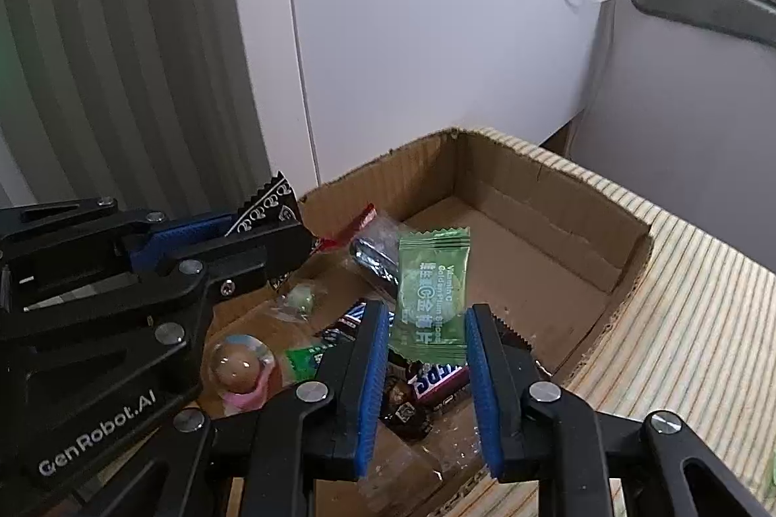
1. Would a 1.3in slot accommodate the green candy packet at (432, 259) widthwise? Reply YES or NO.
YES
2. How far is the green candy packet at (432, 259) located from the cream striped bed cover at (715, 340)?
around 0.226m
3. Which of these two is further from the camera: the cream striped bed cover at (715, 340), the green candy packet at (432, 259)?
the cream striped bed cover
